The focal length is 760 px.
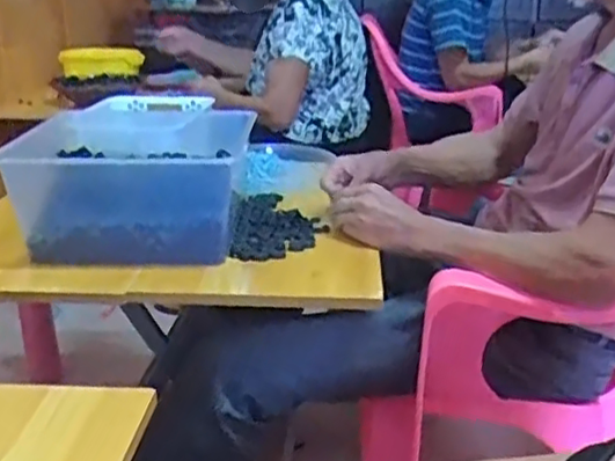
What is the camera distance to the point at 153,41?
2.244 metres

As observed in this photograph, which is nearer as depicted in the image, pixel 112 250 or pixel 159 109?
pixel 112 250

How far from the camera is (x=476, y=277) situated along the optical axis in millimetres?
875

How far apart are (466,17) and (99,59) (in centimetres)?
104.8

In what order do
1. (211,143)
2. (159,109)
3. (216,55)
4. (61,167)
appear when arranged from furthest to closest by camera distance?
(216,55), (159,109), (211,143), (61,167)

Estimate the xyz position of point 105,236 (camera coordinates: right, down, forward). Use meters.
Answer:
(-0.246, 0.008, 0.921)

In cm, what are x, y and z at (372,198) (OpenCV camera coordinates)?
(8.3, -4.1, 97.1)

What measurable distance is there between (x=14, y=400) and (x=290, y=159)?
0.751 metres

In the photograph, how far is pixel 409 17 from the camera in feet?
7.093

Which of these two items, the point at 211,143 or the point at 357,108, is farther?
the point at 357,108

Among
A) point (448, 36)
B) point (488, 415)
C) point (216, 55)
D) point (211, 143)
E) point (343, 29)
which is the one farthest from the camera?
point (216, 55)

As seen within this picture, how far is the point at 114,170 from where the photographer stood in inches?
35.64

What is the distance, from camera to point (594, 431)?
1033 millimetres

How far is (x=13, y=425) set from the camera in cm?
64.6

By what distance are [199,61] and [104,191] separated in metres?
1.412

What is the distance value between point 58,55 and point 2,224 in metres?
1.243

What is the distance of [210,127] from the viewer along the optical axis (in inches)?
45.56

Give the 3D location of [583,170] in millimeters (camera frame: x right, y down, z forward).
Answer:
(348, -75, 955)

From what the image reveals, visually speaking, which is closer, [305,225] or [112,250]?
[112,250]

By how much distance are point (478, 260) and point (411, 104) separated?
1250 mm

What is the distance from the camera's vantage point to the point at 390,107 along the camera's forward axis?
2035 mm

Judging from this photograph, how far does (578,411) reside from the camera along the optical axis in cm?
101.1

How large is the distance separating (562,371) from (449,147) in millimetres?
384
